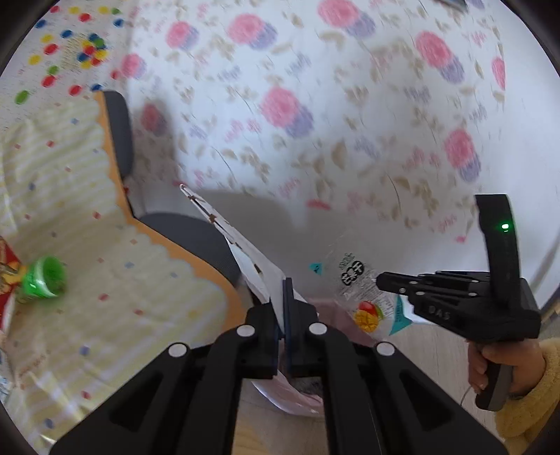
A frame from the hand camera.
Next, the distance between the yellow blanket at [105, 245] and the flowery bed cover at [315, 105]. Use inches. Tell me briefly. Best guess: 22.9 in.
Can you tell how far the yellow blanket at [105, 245] is from the camera (inches)? Tell me briefly. It's roughly 13.5 in from the lens.
Say the depth of pixel [349, 164]. Use inches. Tell me briefly. Close to 20.3 in.
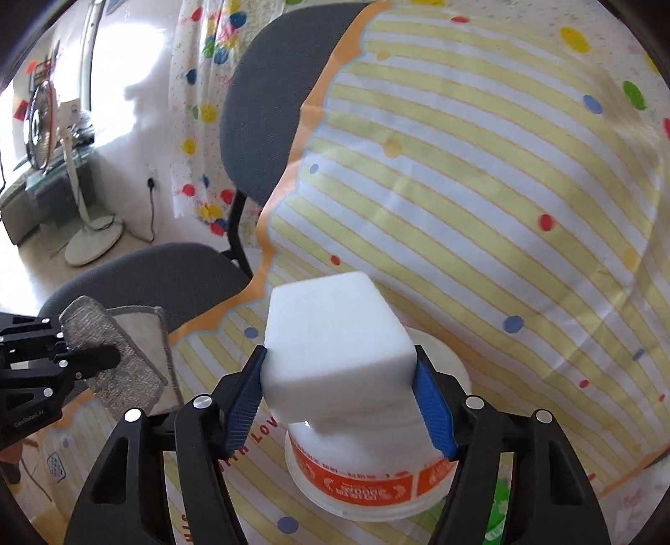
Next, the distance between the tub at [369, 474] and pixel [553, 223]. Use inches. Tell me briefly. Best guess: 6.6 in.
Can you tell how far the tub at [369, 474] is from the camera (inches)? Tell me briefly. It's roughly 3.9 in from the lens.
Say the depth of pixel [186, 231]. Use inches. Tell me briefly. Close to 27.8 in.
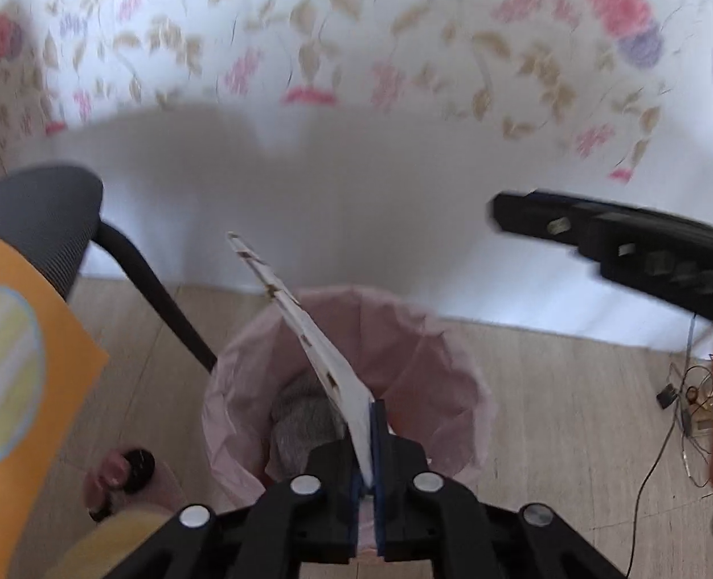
Next, the distance between the pink bag at [422, 364] and pixel [161, 404]. Use inches. Tell me briefly. Best guess: 18.6 in.
Can you tell how far the pink bag at [422, 364] is from the camera (inches)? Tell me briefly. It's roughly 15.3 in from the lens.
Say the depth of pixel [659, 428]. Use inches. Tell me briefly. Close to 23.1 in.
